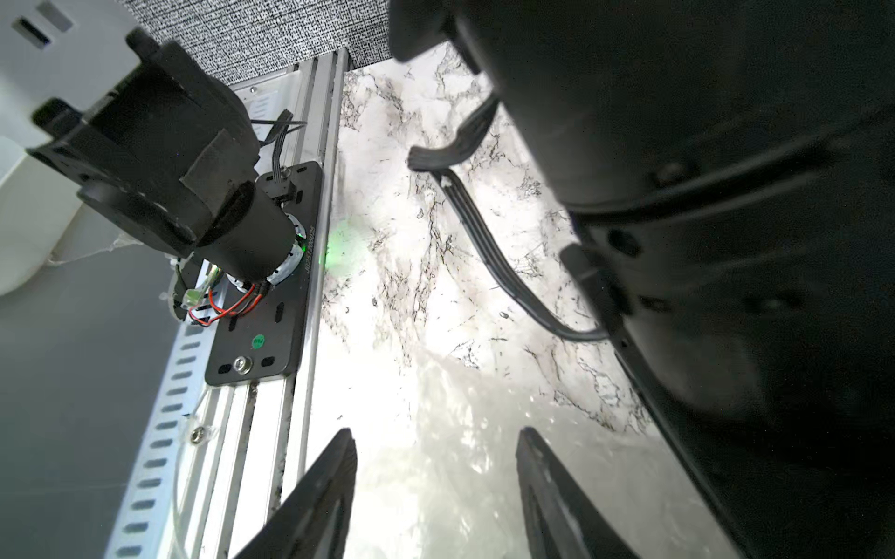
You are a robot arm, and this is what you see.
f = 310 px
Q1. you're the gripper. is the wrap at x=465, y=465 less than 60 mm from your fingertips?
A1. Nope

